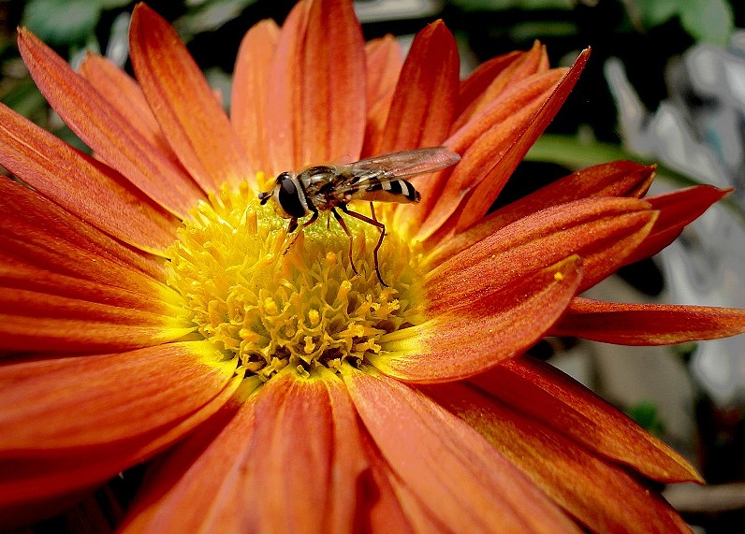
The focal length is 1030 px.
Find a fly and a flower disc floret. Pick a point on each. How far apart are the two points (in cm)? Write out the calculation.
Fly: at (356, 188), depth ≈ 6.1 cm
Flower disc floret: at (289, 285), depth ≈ 6.0 cm
Offset across the image ≈ 0.7 cm
Depth offset = 6.1 − 6.0 = 0.1 cm
Total distance = √(offset across the image² + depth offset²) = √(0.7² + 0.1²) = 0.7 cm
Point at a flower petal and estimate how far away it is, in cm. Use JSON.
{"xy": [543, 248], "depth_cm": 5.5}
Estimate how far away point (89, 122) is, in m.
0.06
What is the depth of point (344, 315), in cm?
6.0
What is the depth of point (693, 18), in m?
0.08
